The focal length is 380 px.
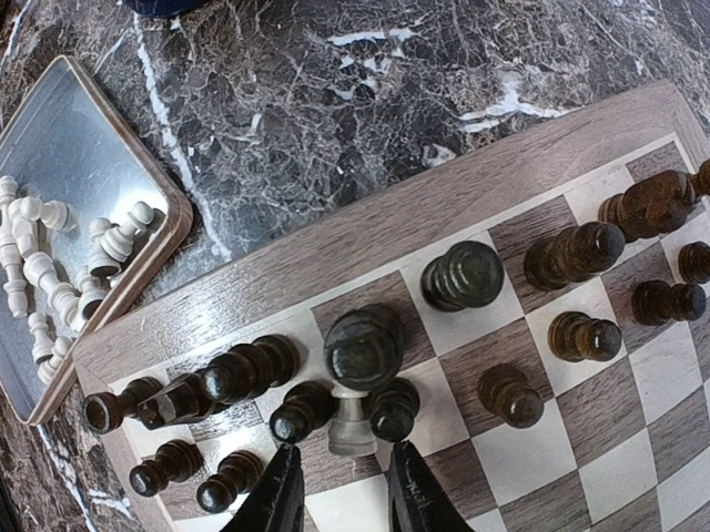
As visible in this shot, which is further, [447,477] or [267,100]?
[267,100]

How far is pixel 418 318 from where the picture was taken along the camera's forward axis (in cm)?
11.5

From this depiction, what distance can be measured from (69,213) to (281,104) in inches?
5.16

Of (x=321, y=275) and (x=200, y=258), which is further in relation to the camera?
(x=200, y=258)

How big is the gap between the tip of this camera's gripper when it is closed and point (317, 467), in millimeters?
28

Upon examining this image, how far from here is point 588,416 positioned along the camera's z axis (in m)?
0.10

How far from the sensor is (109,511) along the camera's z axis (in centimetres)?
15.4

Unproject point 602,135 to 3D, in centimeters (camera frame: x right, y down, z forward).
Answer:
(9.3, -4.7, 10.9)

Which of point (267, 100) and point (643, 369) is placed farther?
point (267, 100)

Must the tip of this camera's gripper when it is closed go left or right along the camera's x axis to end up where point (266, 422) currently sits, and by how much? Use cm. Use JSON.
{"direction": "left", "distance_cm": 2.7}

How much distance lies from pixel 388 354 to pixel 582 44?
17.7 centimetres

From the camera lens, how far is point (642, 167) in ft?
0.35

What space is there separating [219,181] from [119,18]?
0.16 meters

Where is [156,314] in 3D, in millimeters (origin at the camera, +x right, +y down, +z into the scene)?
(-70, 18, 130)

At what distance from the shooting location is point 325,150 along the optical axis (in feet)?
0.49

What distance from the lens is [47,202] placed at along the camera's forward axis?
174mm

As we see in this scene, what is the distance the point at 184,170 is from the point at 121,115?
61mm

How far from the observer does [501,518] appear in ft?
0.34

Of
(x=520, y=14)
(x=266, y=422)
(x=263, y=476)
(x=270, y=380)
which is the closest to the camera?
(x=263, y=476)

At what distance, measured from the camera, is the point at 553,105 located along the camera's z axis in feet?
0.45

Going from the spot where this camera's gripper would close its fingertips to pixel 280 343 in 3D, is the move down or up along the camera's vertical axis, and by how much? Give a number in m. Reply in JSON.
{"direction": "up", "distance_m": 0.029}

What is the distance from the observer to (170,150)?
0.16 metres

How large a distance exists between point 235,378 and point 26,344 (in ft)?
0.61

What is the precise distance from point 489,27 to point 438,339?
0.14 metres

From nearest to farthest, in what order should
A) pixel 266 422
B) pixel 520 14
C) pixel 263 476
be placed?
pixel 263 476 → pixel 266 422 → pixel 520 14

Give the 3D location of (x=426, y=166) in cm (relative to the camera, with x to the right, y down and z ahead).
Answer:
(3.2, -3.9, 14.4)

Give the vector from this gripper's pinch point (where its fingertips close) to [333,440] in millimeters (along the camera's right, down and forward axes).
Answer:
(-4, 0, 12)
